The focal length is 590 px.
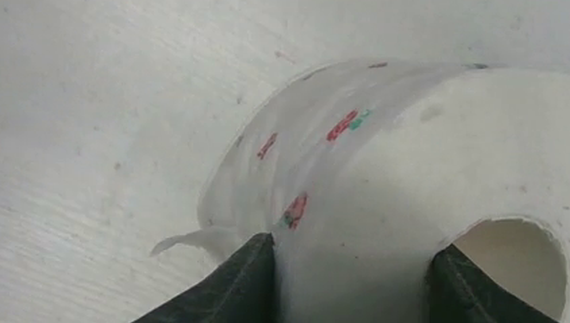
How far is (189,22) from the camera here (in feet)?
0.984

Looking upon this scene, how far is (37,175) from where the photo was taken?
0.298 meters

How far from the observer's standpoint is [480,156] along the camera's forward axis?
0.378 ft

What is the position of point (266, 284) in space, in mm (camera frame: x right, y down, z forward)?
(-3, 25, 122)

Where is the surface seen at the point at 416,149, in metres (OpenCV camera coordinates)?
(0.026, -0.002, 0.113)

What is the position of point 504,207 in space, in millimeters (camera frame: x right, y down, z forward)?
(46, 10, 118)

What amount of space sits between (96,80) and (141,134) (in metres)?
0.033

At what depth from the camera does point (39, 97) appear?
11.71 inches

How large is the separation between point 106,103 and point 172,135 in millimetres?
35

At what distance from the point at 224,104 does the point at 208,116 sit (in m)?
0.010

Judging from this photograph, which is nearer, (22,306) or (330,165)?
(330,165)

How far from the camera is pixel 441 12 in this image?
1.002 feet

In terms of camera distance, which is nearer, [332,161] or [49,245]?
[332,161]

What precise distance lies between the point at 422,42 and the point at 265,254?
211mm

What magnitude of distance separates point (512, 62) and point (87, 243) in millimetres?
239

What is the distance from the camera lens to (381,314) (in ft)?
0.391

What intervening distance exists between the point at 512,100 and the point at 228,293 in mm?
68

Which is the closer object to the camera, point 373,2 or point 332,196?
point 332,196

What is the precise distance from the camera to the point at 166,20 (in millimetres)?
300

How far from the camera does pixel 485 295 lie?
0.097m

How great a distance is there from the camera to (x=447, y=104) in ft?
0.369
